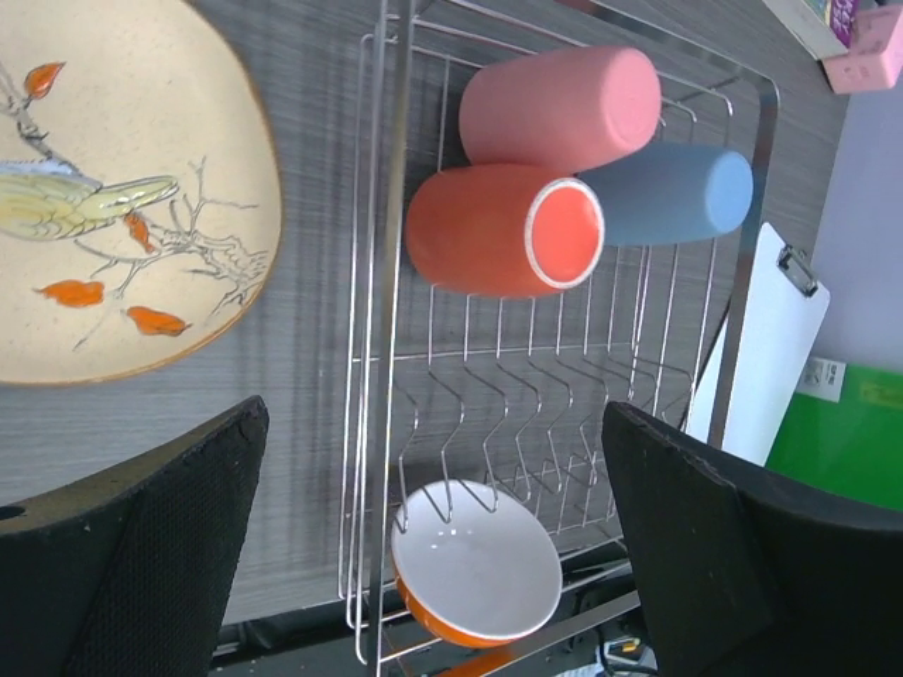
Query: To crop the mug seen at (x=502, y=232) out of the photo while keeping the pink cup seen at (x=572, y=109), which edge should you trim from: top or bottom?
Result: bottom
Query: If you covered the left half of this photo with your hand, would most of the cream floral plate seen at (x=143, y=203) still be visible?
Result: no
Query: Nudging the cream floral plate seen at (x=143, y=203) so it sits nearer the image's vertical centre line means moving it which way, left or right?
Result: right
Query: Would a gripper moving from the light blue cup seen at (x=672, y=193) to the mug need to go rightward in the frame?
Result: no
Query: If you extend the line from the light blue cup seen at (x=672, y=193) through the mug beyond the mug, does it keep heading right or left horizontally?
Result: left
